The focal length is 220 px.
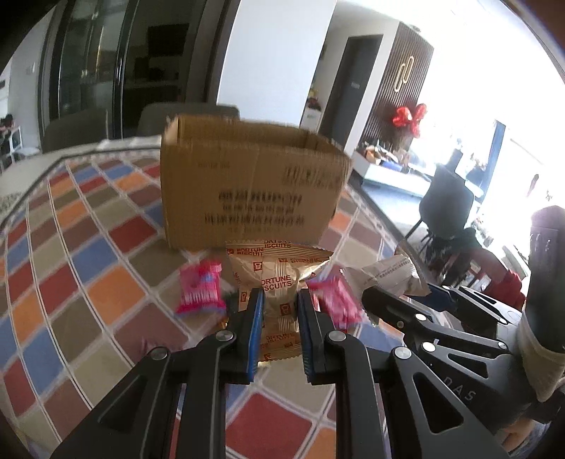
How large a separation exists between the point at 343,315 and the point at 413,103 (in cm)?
299.0

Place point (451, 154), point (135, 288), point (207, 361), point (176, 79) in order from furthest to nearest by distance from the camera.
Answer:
point (451, 154), point (176, 79), point (135, 288), point (207, 361)

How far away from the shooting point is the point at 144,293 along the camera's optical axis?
0.21 m

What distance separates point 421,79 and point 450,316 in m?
2.96

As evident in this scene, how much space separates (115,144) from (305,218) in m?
0.67

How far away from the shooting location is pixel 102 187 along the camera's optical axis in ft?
1.10

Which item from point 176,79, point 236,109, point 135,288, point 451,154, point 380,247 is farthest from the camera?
point 451,154

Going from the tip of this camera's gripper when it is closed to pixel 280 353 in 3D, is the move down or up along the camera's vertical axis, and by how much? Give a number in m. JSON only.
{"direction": "down", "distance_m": 0.036}

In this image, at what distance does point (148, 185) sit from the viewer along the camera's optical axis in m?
0.37

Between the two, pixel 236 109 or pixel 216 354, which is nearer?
pixel 216 354

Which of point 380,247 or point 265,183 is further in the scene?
point 380,247

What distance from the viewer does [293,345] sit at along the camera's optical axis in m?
0.12

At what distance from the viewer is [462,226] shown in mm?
971

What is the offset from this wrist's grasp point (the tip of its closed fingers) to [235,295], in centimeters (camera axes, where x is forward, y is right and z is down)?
(10.6, -5.0, 2.7)

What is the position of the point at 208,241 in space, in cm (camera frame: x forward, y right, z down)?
(27.5, -9.4, 0.1)

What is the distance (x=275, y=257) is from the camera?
0.14 meters

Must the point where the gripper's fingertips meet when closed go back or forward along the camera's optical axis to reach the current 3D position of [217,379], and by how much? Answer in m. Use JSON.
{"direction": "back", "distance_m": 0.076}

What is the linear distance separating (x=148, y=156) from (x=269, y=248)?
0.52 m

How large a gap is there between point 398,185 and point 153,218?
2819 millimetres

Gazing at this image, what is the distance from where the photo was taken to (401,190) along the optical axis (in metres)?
2.52

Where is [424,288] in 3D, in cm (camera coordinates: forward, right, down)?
(13.7, 11.1, 3.7)

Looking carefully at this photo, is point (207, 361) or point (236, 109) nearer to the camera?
point (207, 361)

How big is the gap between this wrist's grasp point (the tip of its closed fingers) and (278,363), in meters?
0.11

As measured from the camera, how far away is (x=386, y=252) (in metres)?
0.38

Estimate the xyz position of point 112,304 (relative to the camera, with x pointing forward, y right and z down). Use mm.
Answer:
(189, -194, 75)

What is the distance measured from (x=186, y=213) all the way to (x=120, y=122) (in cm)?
155.1

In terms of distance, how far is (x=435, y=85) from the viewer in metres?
1.77
